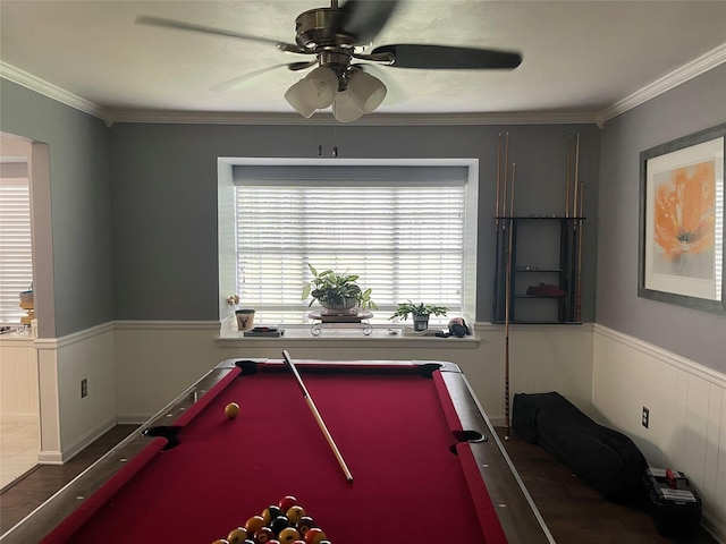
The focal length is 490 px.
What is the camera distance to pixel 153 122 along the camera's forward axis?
385 centimetres

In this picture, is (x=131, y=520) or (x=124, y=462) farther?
(x=124, y=462)

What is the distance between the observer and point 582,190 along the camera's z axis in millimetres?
3797

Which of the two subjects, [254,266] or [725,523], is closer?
[725,523]

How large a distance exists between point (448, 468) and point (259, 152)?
10.0 feet

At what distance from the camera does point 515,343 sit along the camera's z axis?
3.89 metres

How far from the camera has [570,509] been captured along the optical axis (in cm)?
273

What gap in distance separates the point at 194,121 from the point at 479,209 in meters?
2.33

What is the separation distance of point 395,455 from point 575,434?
77.2 inches

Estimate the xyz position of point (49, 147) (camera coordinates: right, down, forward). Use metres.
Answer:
(-2.01, -0.79, 3.15)

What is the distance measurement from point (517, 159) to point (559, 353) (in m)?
1.56

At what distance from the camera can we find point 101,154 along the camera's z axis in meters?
3.77

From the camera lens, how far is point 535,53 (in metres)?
2.51

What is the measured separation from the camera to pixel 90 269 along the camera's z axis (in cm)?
363

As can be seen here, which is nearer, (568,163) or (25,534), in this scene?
(25,534)

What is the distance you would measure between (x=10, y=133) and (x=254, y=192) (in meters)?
1.88

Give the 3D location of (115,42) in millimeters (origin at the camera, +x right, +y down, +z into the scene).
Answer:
(-1206, -1118, 2400)

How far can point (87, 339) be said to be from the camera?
3.60 meters

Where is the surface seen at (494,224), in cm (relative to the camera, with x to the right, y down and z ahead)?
(103, -37, 387)

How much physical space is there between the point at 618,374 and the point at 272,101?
10.2ft

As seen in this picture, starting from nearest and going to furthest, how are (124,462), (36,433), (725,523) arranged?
1. (124,462)
2. (725,523)
3. (36,433)

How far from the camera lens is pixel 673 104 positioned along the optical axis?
2.85m

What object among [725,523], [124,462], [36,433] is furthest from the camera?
[36,433]
